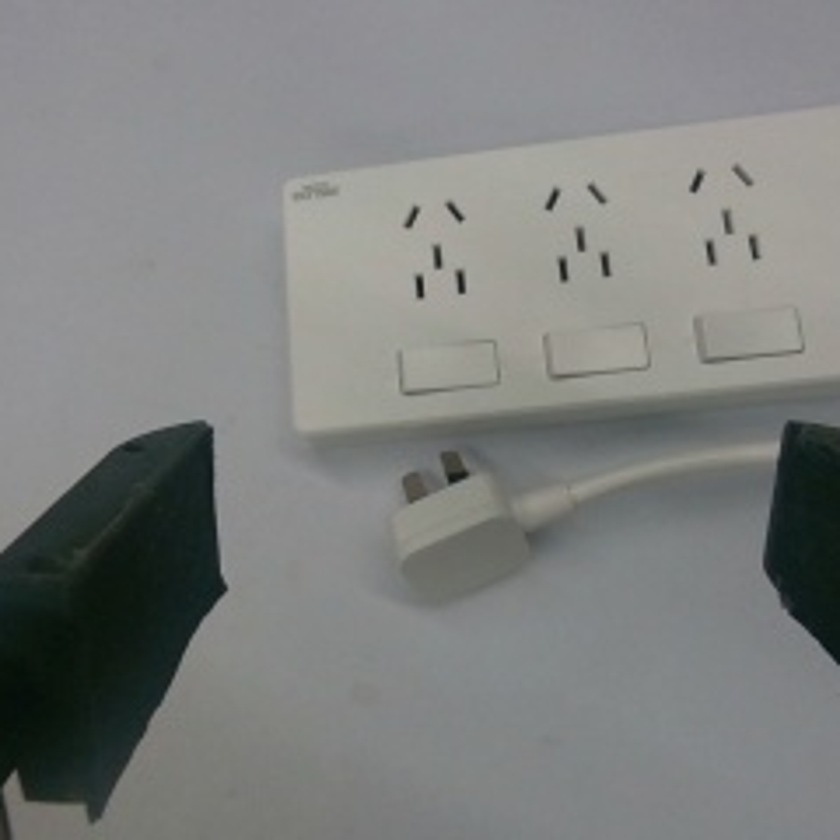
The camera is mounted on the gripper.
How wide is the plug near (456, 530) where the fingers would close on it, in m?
0.035
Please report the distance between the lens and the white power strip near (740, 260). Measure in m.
0.223
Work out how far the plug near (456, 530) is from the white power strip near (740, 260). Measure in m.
0.115
